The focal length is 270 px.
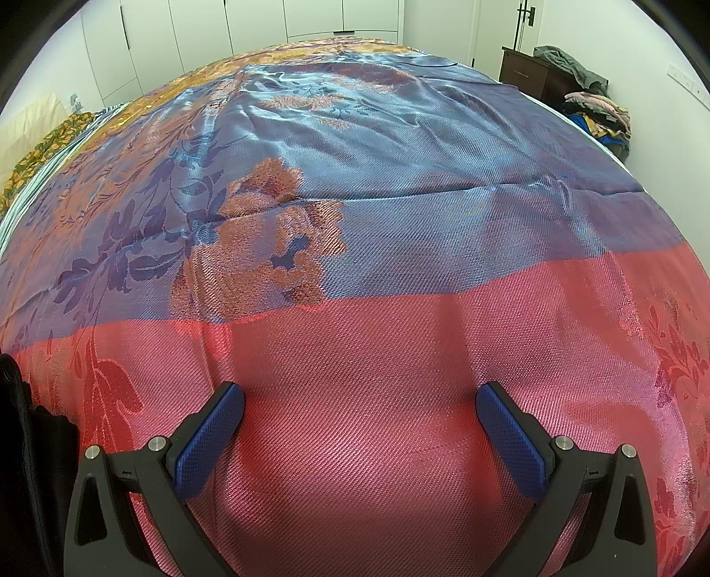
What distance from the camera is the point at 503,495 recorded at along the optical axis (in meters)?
0.07

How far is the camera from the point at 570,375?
0.08m

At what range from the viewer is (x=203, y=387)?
0.09 metres

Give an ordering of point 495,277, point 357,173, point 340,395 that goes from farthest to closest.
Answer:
point 357,173 → point 495,277 → point 340,395

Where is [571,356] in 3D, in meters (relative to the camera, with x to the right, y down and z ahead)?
(0.085, 0.021, 0.084)

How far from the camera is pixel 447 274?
108 mm

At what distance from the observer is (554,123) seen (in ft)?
0.69

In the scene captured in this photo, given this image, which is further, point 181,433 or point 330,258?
point 330,258

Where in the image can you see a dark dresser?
(533, 78)

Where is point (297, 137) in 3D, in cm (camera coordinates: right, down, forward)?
(-4.6, -12.7, 17.5)

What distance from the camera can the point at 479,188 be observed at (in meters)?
0.14

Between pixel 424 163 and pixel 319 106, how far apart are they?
0.457 ft

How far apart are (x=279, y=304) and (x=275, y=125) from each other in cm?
18.4

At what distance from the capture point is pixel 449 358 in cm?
9.0

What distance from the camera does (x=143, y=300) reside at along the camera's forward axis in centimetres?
11.1

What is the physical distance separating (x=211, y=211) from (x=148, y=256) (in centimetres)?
4.8

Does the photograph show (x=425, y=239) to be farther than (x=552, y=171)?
No

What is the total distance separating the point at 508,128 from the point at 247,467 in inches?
11.63
